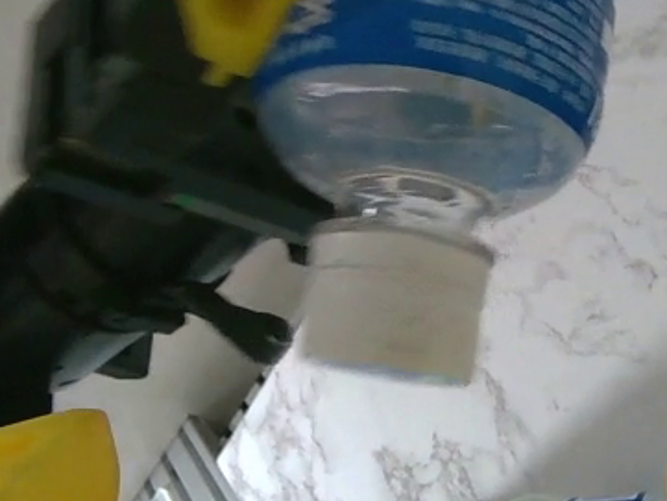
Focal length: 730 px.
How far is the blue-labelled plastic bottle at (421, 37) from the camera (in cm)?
12.3
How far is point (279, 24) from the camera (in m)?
0.125
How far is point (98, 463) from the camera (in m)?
0.088
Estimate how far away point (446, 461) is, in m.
0.493
